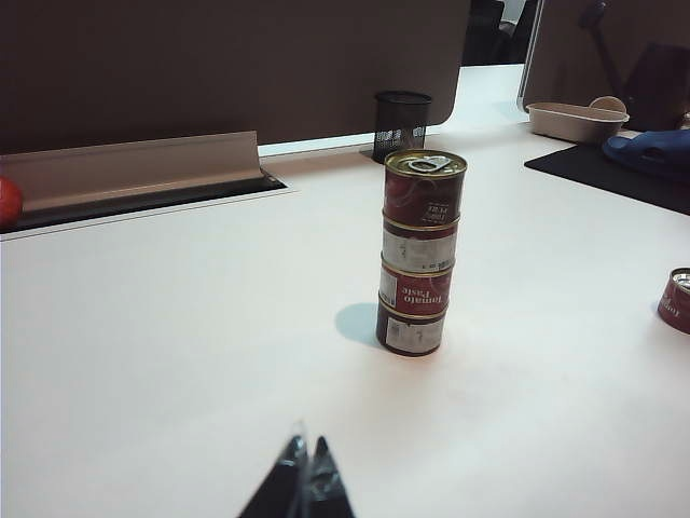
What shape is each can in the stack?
A short cylinder

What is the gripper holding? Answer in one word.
Nothing

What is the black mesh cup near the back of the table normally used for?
Holding pens and pencils

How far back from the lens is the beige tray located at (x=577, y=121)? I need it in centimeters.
92.8 cm

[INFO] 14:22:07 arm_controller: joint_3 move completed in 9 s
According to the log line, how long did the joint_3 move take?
9 s

